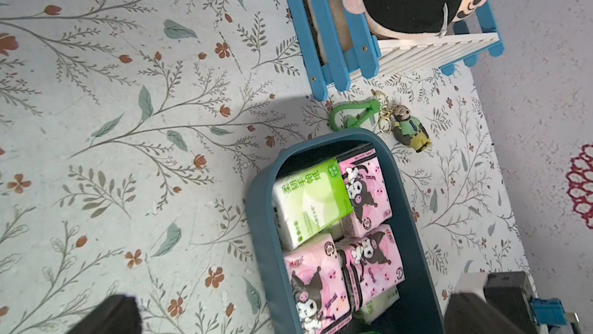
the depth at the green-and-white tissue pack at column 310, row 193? 11.9 in
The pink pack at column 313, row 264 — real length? 3.0 in
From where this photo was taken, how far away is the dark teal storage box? 14.9 in
